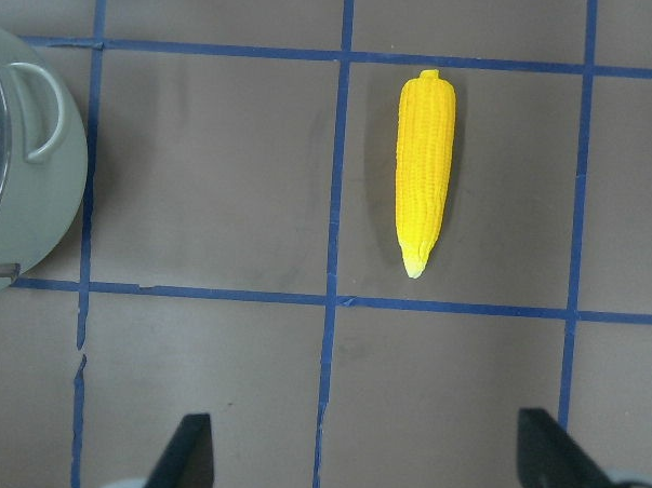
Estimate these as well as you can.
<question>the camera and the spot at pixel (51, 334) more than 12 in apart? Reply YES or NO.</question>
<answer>YES</answer>
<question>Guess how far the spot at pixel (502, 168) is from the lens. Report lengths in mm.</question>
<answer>489 mm</answer>
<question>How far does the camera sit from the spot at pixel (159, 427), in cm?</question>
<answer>50.2 cm</answer>
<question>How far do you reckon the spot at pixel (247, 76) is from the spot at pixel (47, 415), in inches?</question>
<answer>15.5 in</answer>
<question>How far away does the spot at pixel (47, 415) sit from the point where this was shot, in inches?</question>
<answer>19.8 in</answer>
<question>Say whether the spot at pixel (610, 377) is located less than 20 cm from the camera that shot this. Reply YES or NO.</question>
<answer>NO</answer>
